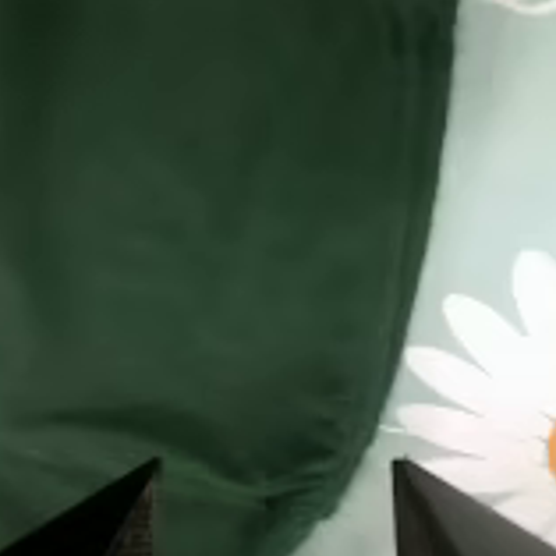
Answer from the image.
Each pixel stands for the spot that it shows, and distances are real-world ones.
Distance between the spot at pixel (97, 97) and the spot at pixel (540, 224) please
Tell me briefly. Around 121 mm.
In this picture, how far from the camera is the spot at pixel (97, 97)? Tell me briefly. About 224 mm.
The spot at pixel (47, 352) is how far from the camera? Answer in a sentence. I'd estimate 290 mm.
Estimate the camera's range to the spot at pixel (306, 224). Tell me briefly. Looks like 219 mm.
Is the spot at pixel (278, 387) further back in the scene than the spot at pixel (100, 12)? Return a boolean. True
